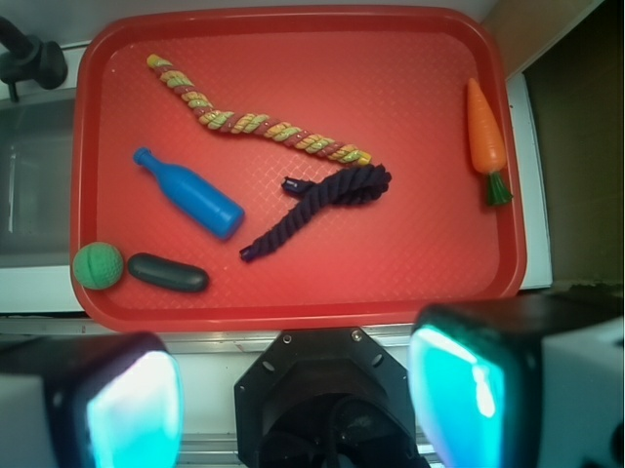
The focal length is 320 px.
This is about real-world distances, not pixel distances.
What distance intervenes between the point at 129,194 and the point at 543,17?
394mm

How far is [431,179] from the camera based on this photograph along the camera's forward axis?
304 millimetres

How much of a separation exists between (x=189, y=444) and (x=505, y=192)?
1.201ft

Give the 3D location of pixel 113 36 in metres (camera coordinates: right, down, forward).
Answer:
(-0.179, -0.198, 0.295)

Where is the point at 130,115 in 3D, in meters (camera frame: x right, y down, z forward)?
(-0.160, -0.118, 0.301)

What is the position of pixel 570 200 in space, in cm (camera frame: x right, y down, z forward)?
(25.7, -3.6, 28.2)

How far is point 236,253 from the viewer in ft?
0.961

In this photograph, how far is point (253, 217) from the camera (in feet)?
0.972

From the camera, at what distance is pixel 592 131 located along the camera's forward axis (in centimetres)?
25.3

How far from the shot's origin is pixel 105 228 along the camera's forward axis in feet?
0.955

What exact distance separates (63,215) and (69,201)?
0.049 feet

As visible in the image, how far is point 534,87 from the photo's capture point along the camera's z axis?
31.0 centimetres

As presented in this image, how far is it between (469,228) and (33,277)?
41.8 centimetres

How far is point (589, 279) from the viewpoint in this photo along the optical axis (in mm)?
266

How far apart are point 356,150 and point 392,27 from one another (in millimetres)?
141

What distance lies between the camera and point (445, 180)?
304 millimetres

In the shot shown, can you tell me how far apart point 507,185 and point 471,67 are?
128 millimetres

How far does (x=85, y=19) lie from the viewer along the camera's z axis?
28.8 centimetres
